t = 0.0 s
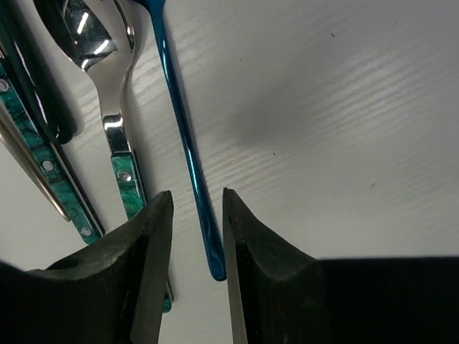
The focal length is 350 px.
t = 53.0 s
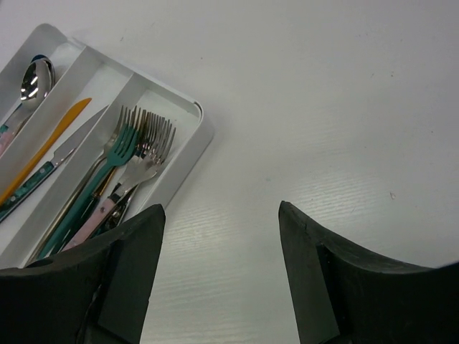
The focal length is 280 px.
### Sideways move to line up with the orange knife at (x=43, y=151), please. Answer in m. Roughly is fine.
left by 0.22 m

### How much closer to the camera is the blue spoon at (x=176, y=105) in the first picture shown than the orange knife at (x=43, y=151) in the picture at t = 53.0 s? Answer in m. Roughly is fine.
0.17 m

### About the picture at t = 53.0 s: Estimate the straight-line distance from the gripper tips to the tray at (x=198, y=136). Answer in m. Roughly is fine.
0.14 m

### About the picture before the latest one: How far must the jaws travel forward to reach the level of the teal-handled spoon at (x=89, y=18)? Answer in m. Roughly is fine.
0.05 m

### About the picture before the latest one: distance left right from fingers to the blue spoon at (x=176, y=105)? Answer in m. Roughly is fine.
left by 0.01 m

